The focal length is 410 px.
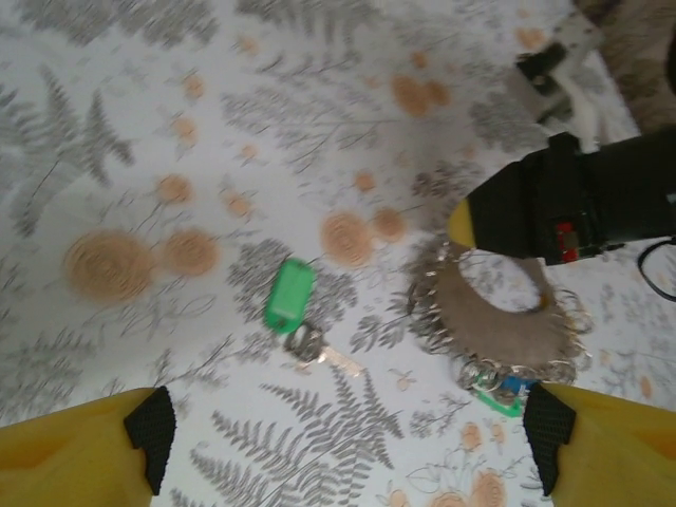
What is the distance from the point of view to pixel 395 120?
0.358 metres

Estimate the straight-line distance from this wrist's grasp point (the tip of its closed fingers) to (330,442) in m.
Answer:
0.160

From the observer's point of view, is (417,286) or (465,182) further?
(465,182)

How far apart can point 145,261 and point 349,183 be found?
153 millimetres

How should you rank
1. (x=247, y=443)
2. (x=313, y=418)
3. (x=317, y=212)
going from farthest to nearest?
(x=317, y=212) → (x=313, y=418) → (x=247, y=443)

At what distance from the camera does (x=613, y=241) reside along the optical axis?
0.221 meters

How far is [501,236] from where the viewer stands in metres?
0.256

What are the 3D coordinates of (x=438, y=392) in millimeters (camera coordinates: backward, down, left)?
(-285, 96, -68)

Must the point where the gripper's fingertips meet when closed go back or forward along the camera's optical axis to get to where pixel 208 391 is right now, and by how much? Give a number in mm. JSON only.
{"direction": "forward", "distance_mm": 119}

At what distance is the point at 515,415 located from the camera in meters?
0.311

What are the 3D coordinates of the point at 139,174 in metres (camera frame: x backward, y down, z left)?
(-0.233, -0.045, 0.115)

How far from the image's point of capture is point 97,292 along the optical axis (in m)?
0.203

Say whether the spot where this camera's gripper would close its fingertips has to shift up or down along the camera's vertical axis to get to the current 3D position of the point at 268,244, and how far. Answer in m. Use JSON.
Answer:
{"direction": "up", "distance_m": 0.040}

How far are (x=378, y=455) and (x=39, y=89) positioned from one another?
283 mm

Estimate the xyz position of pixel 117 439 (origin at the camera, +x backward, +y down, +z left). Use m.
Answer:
(-0.073, 0.033, 0.040)

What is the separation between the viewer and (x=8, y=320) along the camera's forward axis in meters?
0.182

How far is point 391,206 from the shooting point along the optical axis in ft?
1.055

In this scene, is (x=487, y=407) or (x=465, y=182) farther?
(x=465, y=182)

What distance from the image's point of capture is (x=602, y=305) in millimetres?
424

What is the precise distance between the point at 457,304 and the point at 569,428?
0.245 m

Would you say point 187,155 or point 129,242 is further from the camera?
point 187,155

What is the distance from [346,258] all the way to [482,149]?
0.703ft

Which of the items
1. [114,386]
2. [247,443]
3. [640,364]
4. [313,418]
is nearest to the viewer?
[114,386]

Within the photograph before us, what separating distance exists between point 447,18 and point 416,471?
1.506ft

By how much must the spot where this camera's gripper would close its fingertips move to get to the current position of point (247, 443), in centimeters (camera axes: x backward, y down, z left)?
(-12.0, 6.4, 5.1)

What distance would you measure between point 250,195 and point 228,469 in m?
0.157

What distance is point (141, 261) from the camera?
21.8 centimetres
